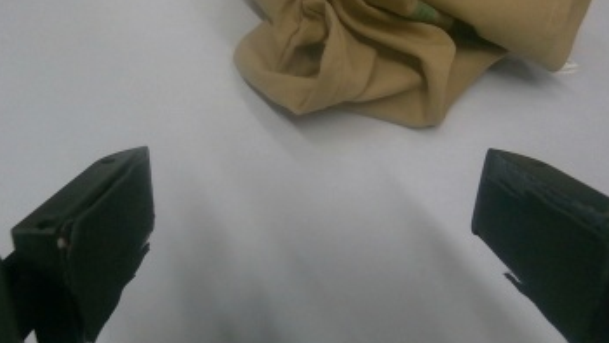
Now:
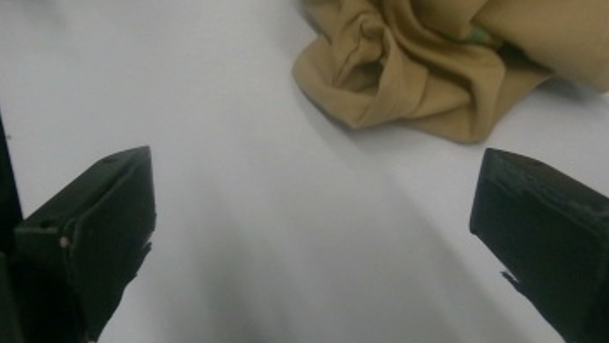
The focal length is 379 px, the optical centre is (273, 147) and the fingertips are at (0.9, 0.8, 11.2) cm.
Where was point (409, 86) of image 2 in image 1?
[355, 67]
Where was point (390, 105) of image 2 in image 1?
[334, 87]
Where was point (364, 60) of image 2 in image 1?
[306, 40]
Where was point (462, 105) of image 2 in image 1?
[413, 87]
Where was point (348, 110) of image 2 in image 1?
[290, 95]
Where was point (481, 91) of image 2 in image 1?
[431, 71]
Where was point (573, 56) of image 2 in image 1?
[523, 32]
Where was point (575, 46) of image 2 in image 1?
[524, 21]
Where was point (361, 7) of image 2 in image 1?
out of view
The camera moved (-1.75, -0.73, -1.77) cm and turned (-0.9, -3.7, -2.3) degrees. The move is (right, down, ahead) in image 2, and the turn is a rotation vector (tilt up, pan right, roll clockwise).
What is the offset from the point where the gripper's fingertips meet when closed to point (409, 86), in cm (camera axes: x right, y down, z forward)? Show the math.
Same point in image 1: (355, 67)
Lens distortion: small
With the camera's turn undone = (355, 67) rotated by (0.9, 3.7, 2.3) degrees = (385, 63)
Disparity in x = 385 - 409 = -24 px
Pixels from centre = 385 - 273 = 112 px
Depth = (focal length · move right - pixels from centre · move ahead) / disparity = (379 · (-1.75) - 112 · (-1.77)) / (-24) = (-663.25 - (-198.24)) / (-24) = -465.01 / (-24) = 19.4 cm
Right of the camera = (x - centre x) · depth / focal length = (409 - 273) · 19.4 / 379 = 7.0 cm
Down from the camera = (y - centre y) · depth / focal length = (86 - 147) · 19.4 / 379 = -3.1 cm
Offset = (right, down, depth) - fingertips = (7.0, -3.1, 19.4) - (0.9, 0.8, 11.2) = (6.1, -3.9, 8.2) cm
Would the fingertips close on that exact spot? no
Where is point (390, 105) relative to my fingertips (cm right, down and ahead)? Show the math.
Same point in image 1: (334, 87)
Lens distortion: small
With the camera's turn undone = (334, 87) rotated by (0.9, 3.7, 2.3) degrees = (362, 83)
Disparity in x = 362 - 390 = -28 px
Pixels from centre = 362 - 273 = 89 px
Depth = (focal length · move right - pixels from centre · move ahead) / disparity = (379 · (-1.75) - 89 · (-1.77)) / (-28) = (-663.25 - (-157.53)) / (-28) = -505.72 / (-28) = 18.1 cm
Right of the camera = (x - centre x) · depth / focal length = (390 - 273) · 18.1 / 379 = 5.6 cm
Down from the camera = (y - centre y) · depth / focal length = (105 - 147) · 18.1 / 379 = -2.0 cm
Offset = (right, down, depth) - fingertips = (5.6, -2.0, 18.1) - (0.9, 0.8, 11.2) = (4.7, -2.8, 6.9) cm
Would the fingertips close on that exact spot? no
